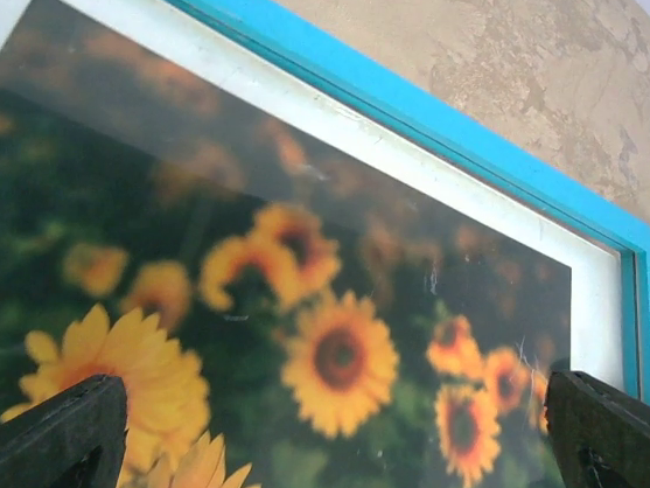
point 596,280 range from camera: 29 cm
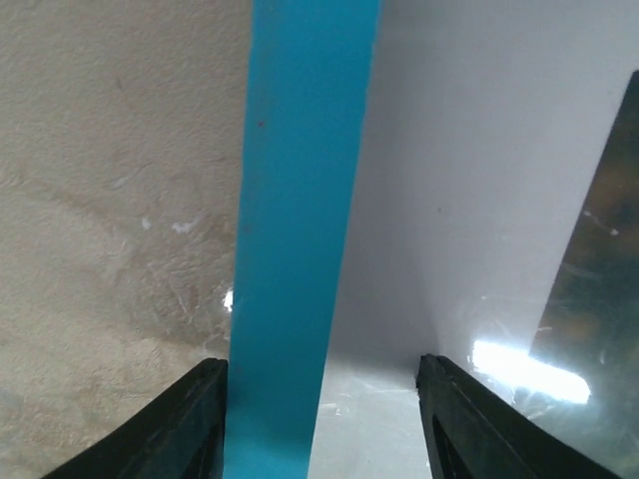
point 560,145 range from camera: 8 cm
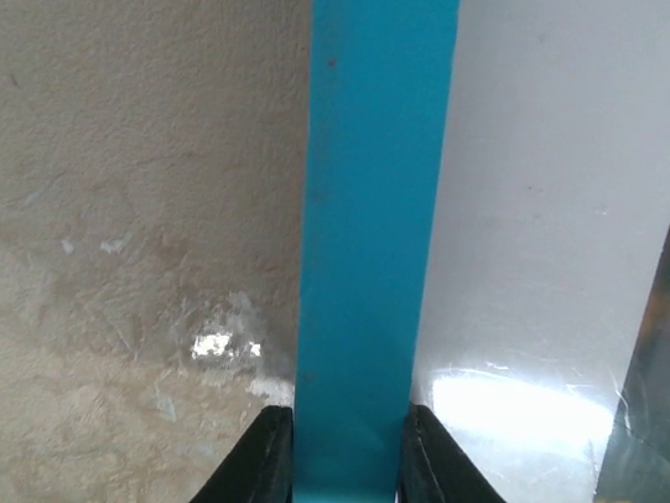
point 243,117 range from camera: 9 cm
